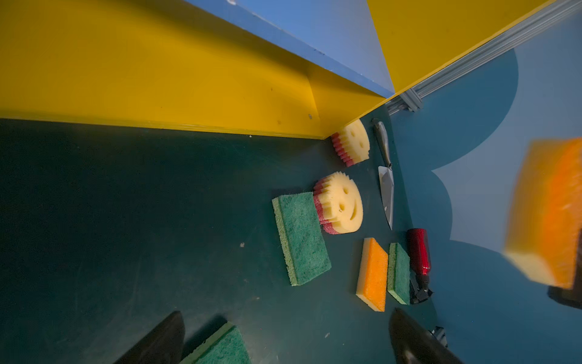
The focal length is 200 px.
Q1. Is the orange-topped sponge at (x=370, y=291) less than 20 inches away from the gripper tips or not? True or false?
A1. true

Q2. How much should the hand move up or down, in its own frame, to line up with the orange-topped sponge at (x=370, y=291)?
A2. down by 0.214 metres

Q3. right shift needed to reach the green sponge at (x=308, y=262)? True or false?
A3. true

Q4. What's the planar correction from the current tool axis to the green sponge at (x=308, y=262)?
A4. right by 0.033 metres / down by 0.108 metres

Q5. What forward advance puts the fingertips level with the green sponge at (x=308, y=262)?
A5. 0.157 metres

